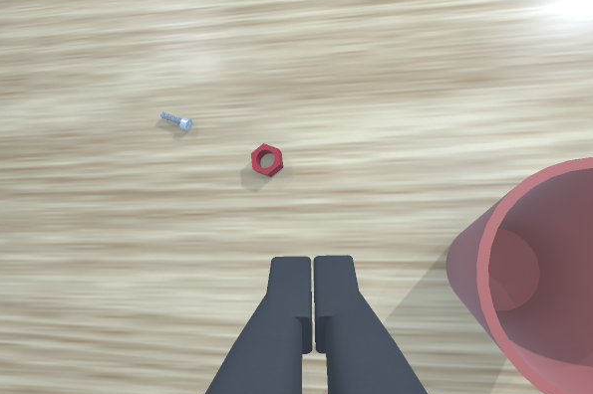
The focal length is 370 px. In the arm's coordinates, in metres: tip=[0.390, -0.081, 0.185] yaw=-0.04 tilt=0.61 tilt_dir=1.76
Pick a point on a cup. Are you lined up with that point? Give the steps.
Cup: pixel (559, 283)
Where the gripper would land if lowered straight down: (341, 263)
Gap right in the image ≈ 0.098 m
Gap up in the image ≈ -0.009 m
Image right, in the arm's axes = (cos(yaw), sin(yaw)) = (cos(-0.04), sin(-0.04)) = (0.999, -0.040)
Image up, in the arm's axes = (-sin(yaw), cos(yaw)) = (0.040, 0.999)
Move = gap right * image right + gap up * image up = 0.098 * (0.999, -0.040) + (-0.009) * (0.040, 0.999) = (0.098, -0.013) m
Goal = tip + move = (0.390, -0.081) + (0.098, -0.013) = (0.488, -0.094) m
Length of the move = sqrt(0.098^2 + (-0.013)^2) = 0.099 m
Lined up (within 0.02 m)? 0.099 >= 0.02, so no
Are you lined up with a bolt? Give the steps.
Bolt: pixel (182, 122)
Where the gripper would land if lowered straight down: (341, 263)
Gap right in the image ≈ -0.091 m
Gap up in the image ≈ 0.084 m
Image right, in the arm's axes = (cos(yaw), sin(yaw)) = (cos(-0.04), sin(-0.04)) = (0.999, -0.040)
Image up, in the arm's axes = (-sin(yaw), cos(yaw)) = (0.040, 0.999)
Move = gap right * image right + gap up * image up = -0.091 * (0.999, -0.040) + 0.084 * (0.040, 0.999) = (-0.088, 0.088) m
Goal = tip + move = (0.390, -0.081) + (-0.088, 0.088) = (0.302, 0.007) m
Length of the move = sqrt((-0.088)^2 + 0.088^2) = 0.124 m
Lined up (within 0.02 m)? 0.124 >= 0.02, so no
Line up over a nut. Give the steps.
Nut: pixel (260, 154)
Where the gripper would land if lowered straight down: (341, 263)
Gap right in the image ≈ -0.044 m
Gap up in the image ≈ 0.062 m
Image right, in the arm's axes = (cos(yaw), sin(yaw)) = (cos(-0.04), sin(-0.04)) = (0.999, -0.040)
Image up, in the arm's axes = (-sin(yaw), cos(yaw)) = (0.040, 0.999)
Move = gap right * image right + gap up * image up = -0.044 * (0.999, -0.040) + 0.062 * (0.040, 0.999) = (-0.041, 0.064) m
Goal = tip + move = (0.390, -0.081) + (-0.041, 0.064) = (0.349, -0.017) m
Length of the move = sqrt((-0.041)^2 + 0.064^2) = 0.076 m
Already lined up (within 0.02 m)? 0.076 >= 0.02, so no
